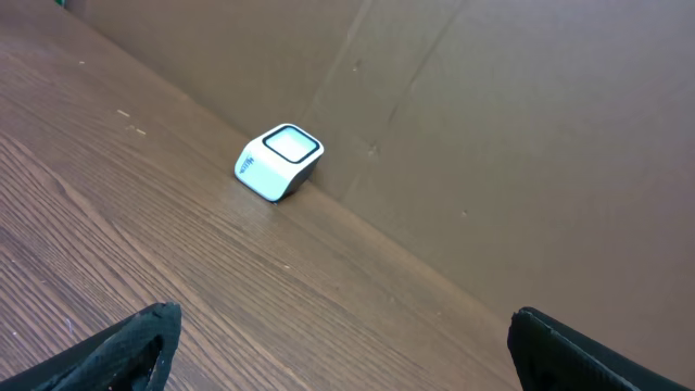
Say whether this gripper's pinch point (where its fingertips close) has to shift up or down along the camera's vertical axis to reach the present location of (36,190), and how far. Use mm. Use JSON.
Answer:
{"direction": "up", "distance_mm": 38}

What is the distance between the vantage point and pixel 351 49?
63.1cm

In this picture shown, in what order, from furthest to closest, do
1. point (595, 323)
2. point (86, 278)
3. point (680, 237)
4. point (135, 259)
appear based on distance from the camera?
point (595, 323)
point (680, 237)
point (135, 259)
point (86, 278)

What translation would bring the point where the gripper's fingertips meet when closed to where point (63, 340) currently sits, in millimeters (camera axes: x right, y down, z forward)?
(-191, 65, 143)

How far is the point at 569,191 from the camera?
21.68 inches

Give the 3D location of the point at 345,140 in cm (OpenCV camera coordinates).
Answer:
(0.3, -10.1, 66.7)

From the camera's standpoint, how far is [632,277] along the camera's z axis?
54.3cm

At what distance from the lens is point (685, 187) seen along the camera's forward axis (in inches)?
19.61

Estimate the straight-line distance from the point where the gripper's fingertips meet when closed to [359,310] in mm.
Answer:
354

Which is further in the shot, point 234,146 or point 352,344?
point 234,146

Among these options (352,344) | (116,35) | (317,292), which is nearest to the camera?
(352,344)

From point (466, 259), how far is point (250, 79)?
545 mm

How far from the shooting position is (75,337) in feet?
0.80

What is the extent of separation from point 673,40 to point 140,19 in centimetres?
97.5

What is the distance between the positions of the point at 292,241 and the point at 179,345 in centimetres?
22.4

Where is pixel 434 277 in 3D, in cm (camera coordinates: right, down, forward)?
(15.8, 14.5, 61.4)

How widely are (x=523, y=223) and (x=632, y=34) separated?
1.001 feet

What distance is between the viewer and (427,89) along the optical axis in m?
0.60

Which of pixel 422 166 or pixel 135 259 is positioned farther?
pixel 422 166

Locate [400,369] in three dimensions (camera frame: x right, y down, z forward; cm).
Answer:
(6.0, 19.0, 37.9)

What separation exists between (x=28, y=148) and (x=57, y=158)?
0.087 feet

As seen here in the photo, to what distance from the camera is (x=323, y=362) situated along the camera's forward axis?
337 mm

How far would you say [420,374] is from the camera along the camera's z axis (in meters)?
0.39

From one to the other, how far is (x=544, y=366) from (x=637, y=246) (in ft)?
2.00

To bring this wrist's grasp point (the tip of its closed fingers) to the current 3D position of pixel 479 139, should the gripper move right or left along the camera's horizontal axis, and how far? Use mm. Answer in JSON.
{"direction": "right", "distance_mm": 224}

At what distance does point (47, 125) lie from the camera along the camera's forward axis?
42.4 centimetres

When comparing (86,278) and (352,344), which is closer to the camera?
(86,278)
